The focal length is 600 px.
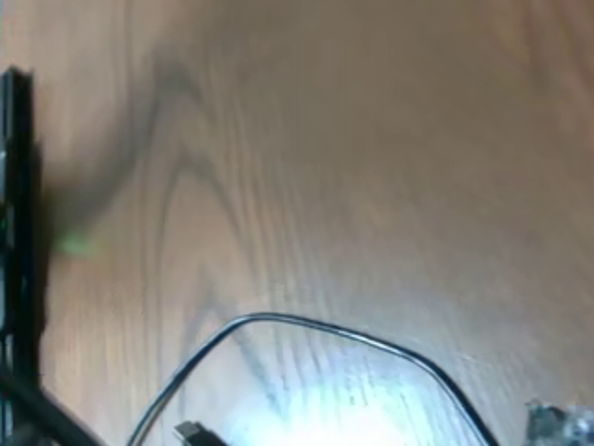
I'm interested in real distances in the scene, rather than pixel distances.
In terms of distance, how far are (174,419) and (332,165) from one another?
178mm

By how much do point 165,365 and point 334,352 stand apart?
0.121 meters

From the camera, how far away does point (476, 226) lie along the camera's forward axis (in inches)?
11.58

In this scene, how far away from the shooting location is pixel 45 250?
0.493 meters

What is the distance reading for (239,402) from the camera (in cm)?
33.1

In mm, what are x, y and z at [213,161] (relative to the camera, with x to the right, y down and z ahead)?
(-58, -42, 416)

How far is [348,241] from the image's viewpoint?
332 millimetres

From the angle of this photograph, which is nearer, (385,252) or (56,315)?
(385,252)

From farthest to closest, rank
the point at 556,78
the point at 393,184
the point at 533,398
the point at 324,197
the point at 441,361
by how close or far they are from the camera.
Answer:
the point at 324,197 > the point at 393,184 > the point at 556,78 > the point at 441,361 > the point at 533,398

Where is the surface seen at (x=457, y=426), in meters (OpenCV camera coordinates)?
(0.071, 0.090, 0.264)

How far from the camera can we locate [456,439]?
26.2 cm

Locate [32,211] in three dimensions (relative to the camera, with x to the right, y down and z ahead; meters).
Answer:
(-0.233, -0.010, 0.521)

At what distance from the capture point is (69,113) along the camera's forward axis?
0.549m

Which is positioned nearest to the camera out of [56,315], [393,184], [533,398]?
[533,398]

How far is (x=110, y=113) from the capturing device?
51.1 cm

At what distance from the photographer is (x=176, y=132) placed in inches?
17.78

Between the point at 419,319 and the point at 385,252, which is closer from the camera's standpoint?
the point at 419,319

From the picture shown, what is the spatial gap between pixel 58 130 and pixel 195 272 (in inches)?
9.99

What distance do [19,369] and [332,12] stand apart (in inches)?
13.30

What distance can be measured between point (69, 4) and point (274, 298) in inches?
17.81

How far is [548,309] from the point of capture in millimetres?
262

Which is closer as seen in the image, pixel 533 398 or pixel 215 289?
pixel 533 398

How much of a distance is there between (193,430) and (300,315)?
0.091 m
